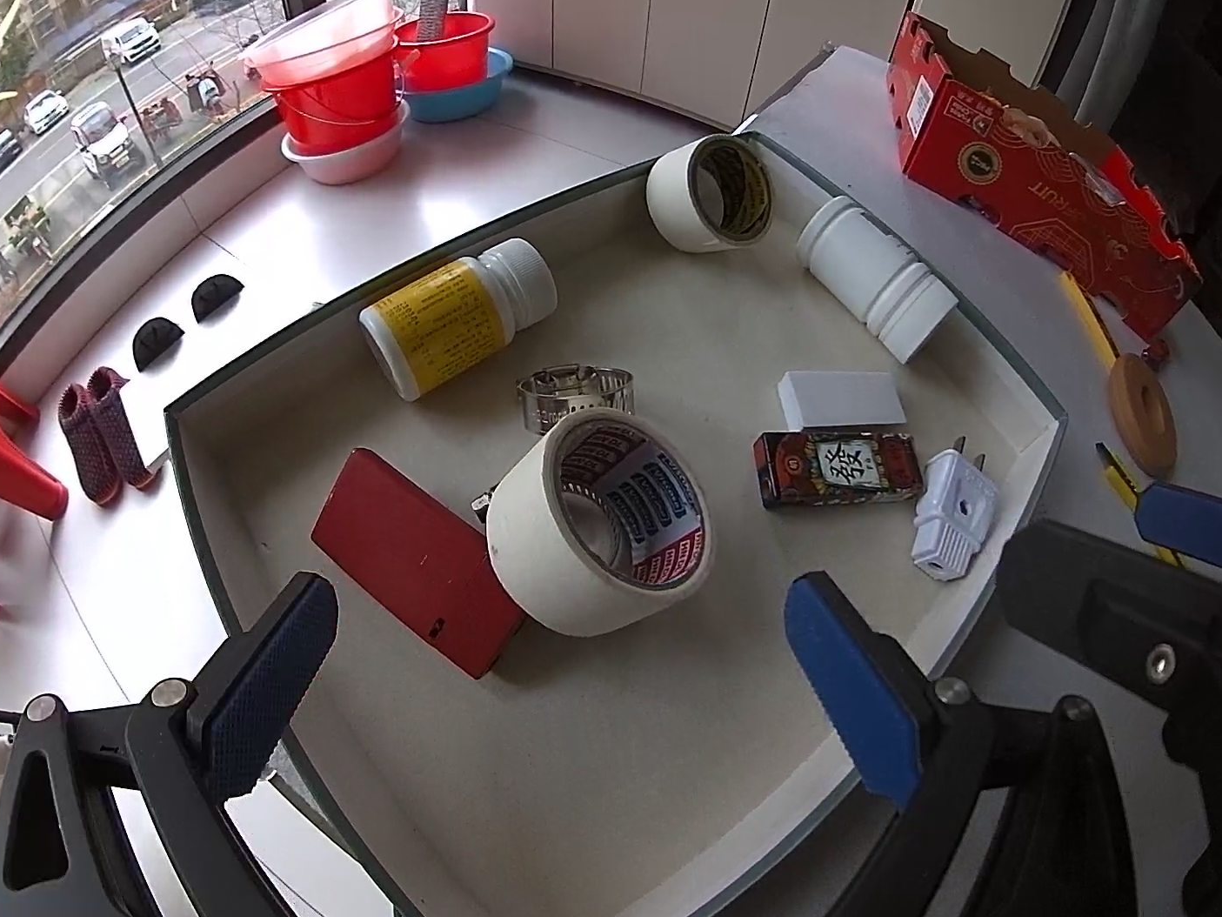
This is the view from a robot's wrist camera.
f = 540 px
To grasp the yellow-labelled bottle near (464,311), what opening width is needed (m)? Number only.
=> 0.03
I'm trying to tell which is farther from the camera, the yellow-labelled bottle near (464,311) or the printed tape roll near (604,571).
=> yellow-labelled bottle
Measure the straight-line distance from the small red battery near (382,528) to the shallow white tray near (580,803). Use m. Number only.
=> 0.10
What distance is there between the yellow-labelled bottle near (464,311) and the printed tape roll near (604,571) (m)? Number only.
=> 0.09
